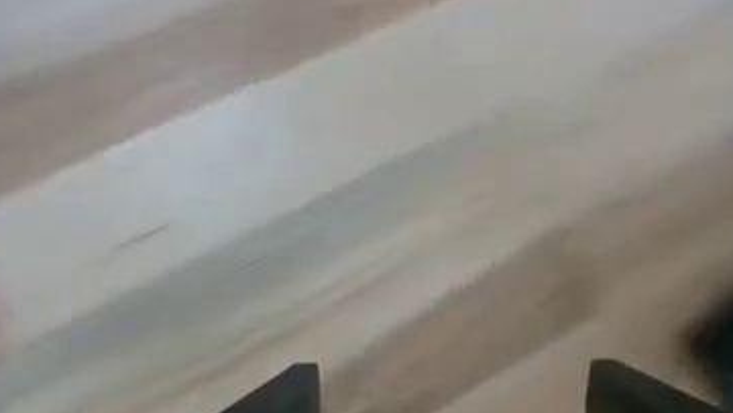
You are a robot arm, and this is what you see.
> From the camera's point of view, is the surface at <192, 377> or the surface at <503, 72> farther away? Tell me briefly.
The surface at <503, 72> is further away.
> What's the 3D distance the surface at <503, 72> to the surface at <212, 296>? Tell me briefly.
I get 134 millimetres.
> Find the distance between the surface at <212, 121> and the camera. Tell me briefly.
That's 228 millimetres.
